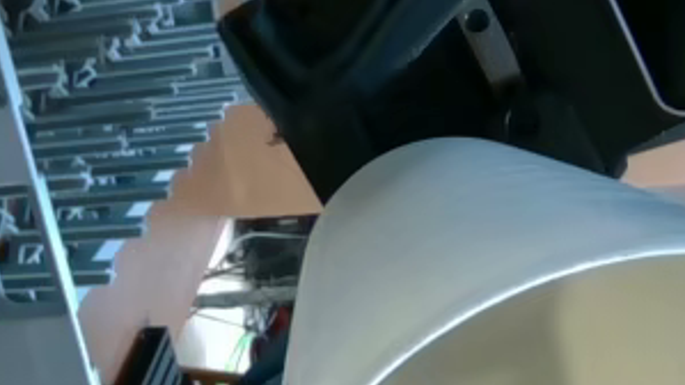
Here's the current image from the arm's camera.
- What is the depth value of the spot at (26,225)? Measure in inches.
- Roughly 11.9 in.
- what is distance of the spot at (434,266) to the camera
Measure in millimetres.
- Roughly 88 mm.
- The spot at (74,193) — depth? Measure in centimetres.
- Roughly 45.7 cm.
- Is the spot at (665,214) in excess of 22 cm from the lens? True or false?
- False.
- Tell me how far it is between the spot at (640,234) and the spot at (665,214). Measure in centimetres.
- Roughly 1.3 cm.
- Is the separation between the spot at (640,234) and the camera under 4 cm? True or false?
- False.
